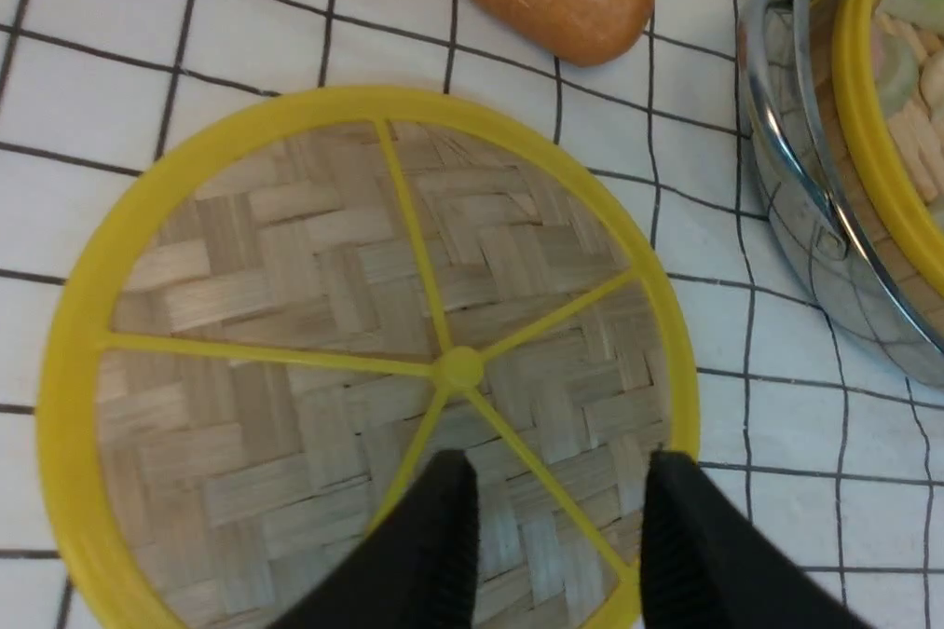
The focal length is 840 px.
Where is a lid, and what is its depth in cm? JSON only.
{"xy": [367, 330], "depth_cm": 25.5}
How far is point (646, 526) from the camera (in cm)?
11.4
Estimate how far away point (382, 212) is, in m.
0.273
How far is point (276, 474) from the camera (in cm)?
23.7
